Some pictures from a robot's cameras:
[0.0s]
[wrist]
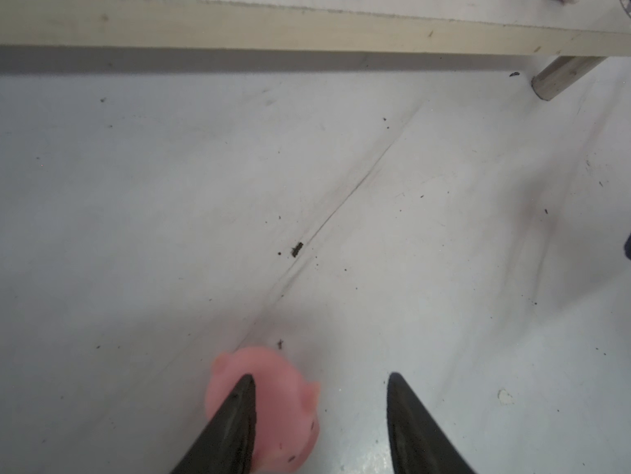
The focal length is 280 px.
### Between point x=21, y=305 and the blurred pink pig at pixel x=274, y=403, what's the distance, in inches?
~3.9 inches

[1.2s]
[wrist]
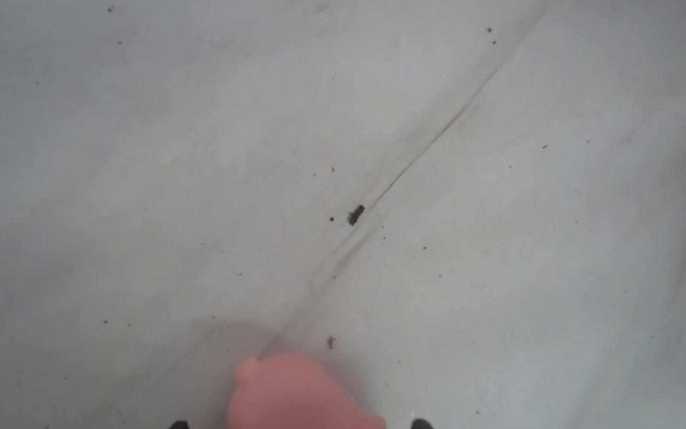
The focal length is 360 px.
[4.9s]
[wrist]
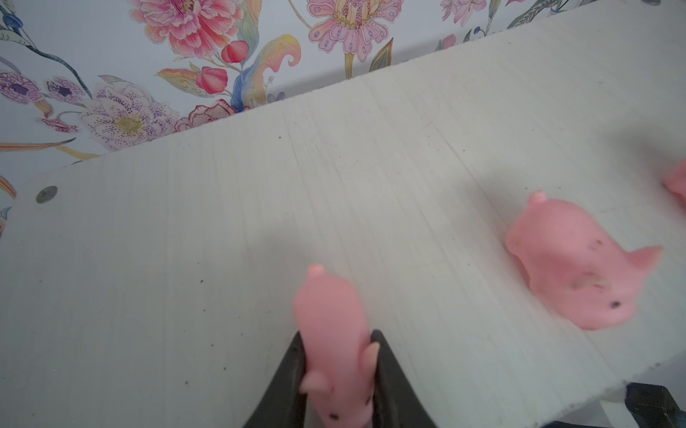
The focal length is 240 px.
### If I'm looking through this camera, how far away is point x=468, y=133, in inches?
~5.8 inches

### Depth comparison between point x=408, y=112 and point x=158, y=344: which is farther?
Point x=408, y=112

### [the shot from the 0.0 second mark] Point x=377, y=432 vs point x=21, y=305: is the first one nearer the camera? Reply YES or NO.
NO

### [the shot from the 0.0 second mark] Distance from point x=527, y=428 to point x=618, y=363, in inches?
~3.6 inches

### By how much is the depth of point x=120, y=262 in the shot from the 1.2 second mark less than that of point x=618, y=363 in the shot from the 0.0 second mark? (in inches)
2.8 inches

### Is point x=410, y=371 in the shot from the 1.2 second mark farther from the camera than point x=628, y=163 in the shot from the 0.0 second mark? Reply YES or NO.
NO

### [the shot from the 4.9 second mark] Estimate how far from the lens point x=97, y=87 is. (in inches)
~12.2 inches

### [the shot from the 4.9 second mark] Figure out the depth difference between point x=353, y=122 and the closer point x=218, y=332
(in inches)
~2.0 inches

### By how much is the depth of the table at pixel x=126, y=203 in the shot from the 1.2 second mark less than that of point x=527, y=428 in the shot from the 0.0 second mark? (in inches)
1.4 inches

